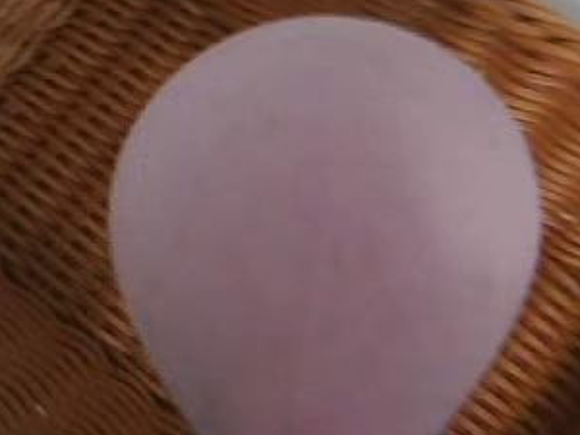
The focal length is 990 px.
Which of the spot at pixel (x=124, y=412) or the spot at pixel (x=519, y=33) is the shorter distance from the camera? Tell me briefly. Looks like the spot at pixel (x=519, y=33).
Is the camera more than 6 inches away from the spot at pixel (x=573, y=47)? Yes
Work out how far the spot at pixel (x=118, y=47) is from the spot at pixel (x=573, y=47). Roughly is fine. Tell me briefly. Around 6 inches, point to point.
Find the distance between the spot at pixel (x=109, y=105) and the camera. Roughly is fine. Tell me briefly. It's about 13 inches away.
How far back from the lens is the spot at pixel (x=118, y=47)? Roughly is fine. Tell me briefly. 13 inches.
Distance of the spot at pixel (x=124, y=412) relative to the spot at pixel (x=109, y=105)? Roughly is fine. Tell me briefly. About 4 inches apart.
Estimate how far from the lens the spot at pixel (x=513, y=395) is. Roughly is fine. Tell me briefly. The camera is 12 inches from the spot at pixel (x=513, y=395).
What is the distance between the camera and the spot at pixel (x=6, y=302)? Roughly is fine. Tell me briefly. Looks like 12 inches.
